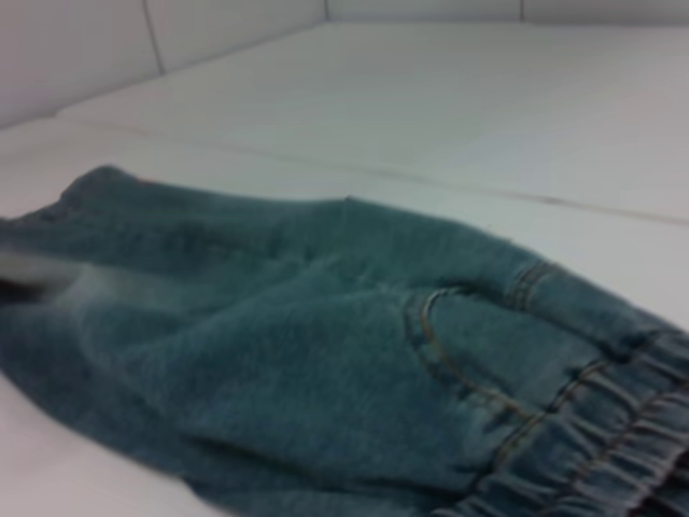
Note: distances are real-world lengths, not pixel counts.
distance point (130, 236) to point (297, 349): 25 cm
point (370, 441) depth (from camera): 24 cm
farther from lens, point (297, 349) or point (130, 236): point (130, 236)
3D distance between point (319, 152) and point (594, 270): 31 cm
